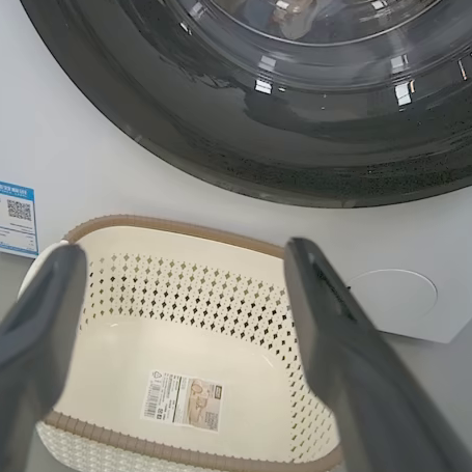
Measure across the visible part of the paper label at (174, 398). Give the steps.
True size ≈ 7.5 cm
Edge pixels: (146, 394), (221, 407)
Size in the image = √((221 - 146)² + (407 - 394)²) = 76 px
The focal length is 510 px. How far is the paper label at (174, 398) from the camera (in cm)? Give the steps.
Distance from the camera = focal length · true size / size in the image = 510 · 7.5 / 76 = 50.3 cm
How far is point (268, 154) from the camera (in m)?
0.409
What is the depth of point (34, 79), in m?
0.432
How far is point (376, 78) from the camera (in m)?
0.395
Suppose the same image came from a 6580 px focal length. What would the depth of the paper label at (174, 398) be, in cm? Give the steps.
Distance from the camera = focal length · true size / size in the image = 6580 · 7.5 / 76 = 649.3 cm
